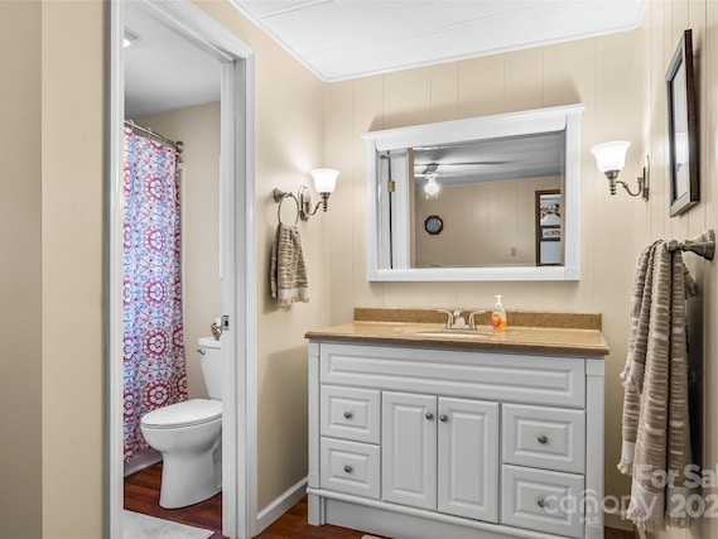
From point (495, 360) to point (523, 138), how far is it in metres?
1.21

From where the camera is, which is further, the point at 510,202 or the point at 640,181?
the point at 510,202

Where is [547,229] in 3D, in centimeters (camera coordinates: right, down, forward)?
(96, -21, 242)

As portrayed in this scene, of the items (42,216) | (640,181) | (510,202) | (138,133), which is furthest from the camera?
(138,133)

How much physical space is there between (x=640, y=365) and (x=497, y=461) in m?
0.97

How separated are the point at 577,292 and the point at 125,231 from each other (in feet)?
8.32

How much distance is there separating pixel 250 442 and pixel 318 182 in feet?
4.47

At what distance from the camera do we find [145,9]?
5.46 feet

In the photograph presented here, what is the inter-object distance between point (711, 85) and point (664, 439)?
78 cm

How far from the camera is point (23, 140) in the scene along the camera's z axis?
4.47 ft

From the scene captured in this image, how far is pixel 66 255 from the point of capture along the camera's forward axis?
1392 mm

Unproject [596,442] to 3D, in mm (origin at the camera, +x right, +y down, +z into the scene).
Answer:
(904, 659, 1806)

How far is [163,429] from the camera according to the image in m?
2.41

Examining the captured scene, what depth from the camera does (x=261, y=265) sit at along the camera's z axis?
229 centimetres

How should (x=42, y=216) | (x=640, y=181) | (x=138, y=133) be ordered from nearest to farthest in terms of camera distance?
(x=42, y=216)
(x=640, y=181)
(x=138, y=133)

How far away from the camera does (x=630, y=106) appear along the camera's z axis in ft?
7.44

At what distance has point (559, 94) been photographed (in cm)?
242

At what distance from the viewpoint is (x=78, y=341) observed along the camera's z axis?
143cm

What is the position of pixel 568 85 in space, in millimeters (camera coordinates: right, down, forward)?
(1060, -932, 2399)

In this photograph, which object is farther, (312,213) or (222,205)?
(312,213)

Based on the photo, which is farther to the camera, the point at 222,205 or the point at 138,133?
the point at 138,133

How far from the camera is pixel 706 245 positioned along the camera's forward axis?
102cm

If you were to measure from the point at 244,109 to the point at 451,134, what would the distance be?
110cm
